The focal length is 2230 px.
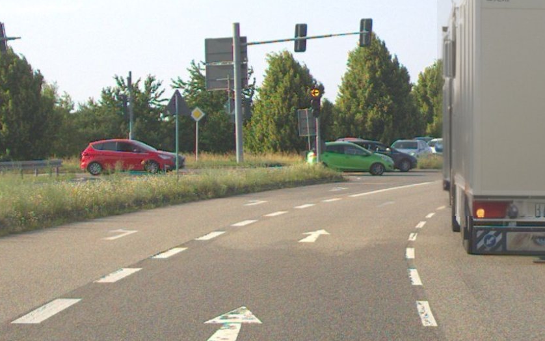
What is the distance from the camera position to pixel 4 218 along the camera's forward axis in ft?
127

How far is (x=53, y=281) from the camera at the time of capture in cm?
2533

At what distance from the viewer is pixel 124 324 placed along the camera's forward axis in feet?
63.6

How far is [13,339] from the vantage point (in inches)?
702

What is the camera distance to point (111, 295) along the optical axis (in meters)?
23.0

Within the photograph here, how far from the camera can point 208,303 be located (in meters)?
21.8

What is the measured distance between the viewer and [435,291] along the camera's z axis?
930 inches

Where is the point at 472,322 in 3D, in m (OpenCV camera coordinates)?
(1.76, 1.33, 19.56)

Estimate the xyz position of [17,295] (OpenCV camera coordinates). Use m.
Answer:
(-2.62, 1.28, 22.98)

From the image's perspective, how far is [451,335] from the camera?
18.3 metres

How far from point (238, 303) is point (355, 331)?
3212 millimetres

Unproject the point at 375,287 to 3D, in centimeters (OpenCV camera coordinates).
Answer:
(113, 127, 2446)

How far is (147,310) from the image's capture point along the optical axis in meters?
21.0
